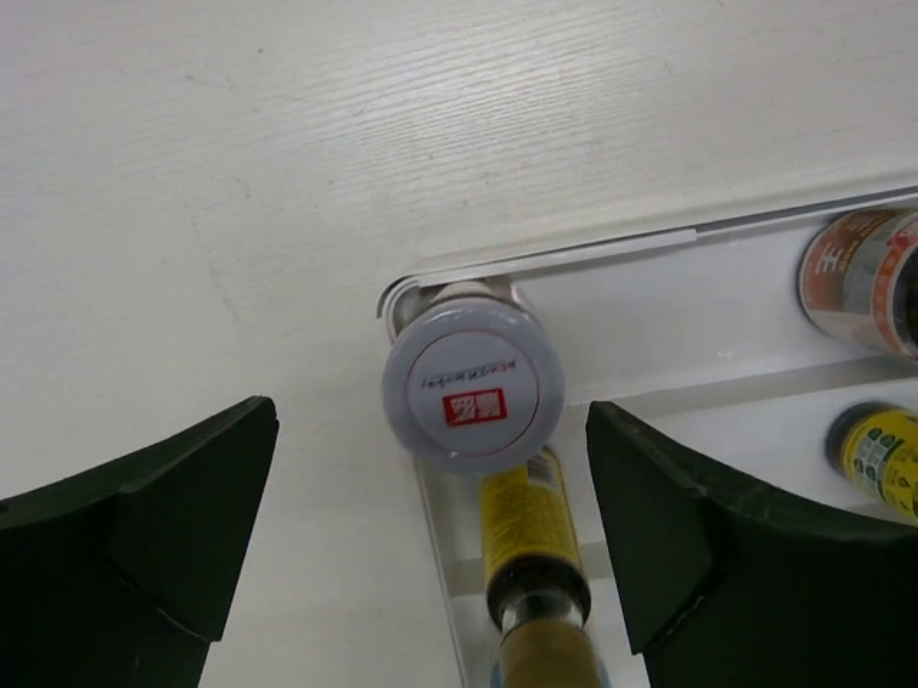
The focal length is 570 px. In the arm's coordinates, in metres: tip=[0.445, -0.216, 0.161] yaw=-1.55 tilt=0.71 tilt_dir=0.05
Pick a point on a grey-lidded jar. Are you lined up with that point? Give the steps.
Grey-lidded jar: pixel (474, 380)
Where the gripper would land if lowered straight down: (436, 379)
Gap right in the image ≈ 0.013 m
Gap up in the image ≈ 0.000 m
Image right, in the arm's axes = (cos(yaw), sin(yaw)) = (cos(-1.55), sin(-1.55)) = (0.021, -1.000)
Image up, in the arm's axes = (-sin(yaw), cos(yaw)) = (1.000, 0.021)
Move = gap right · image right + gap up · image up = 0.013 · (0.021, -1.000) + 0.000 · (1.000, 0.021) = (0.000, -0.013) m
Goal = tip + move = (0.445, -0.216) + (0.000, -0.013) = (0.445, -0.229) m
Distance to move = √(0.000² + (-0.013)²) = 0.013 m
Lined up (within 0.02 m)? 0.013 < 0.02, so yes
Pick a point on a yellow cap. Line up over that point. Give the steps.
Yellow cap: pixel (547, 652)
Where the gripper would land if lowered straight down: (436, 379)
Gap right in the image ≈ 0.034 m
Gap up in the image ≈ -0.069 m
Image right, in the arm's axes = (cos(yaw), sin(yaw)) = (cos(-1.55), sin(-1.55)) = (0.021, -1.000)
Image up, in the arm's axes = (-sin(yaw), cos(yaw)) = (1.000, 0.021)
Move = gap right · image right + gap up · image up = 0.034 · (0.021, -1.000) + (-0.069) · (1.000, 0.021) = (-0.068, -0.035) m
Goal = tip + move = (0.445, -0.216) + (-0.068, -0.035) = (0.377, -0.251) m
Distance to move = √((-0.068)² + (-0.035)²) = 0.076 m
Lined up before the move (within 0.02 m)? 0.076 ≥ 0.02, so no
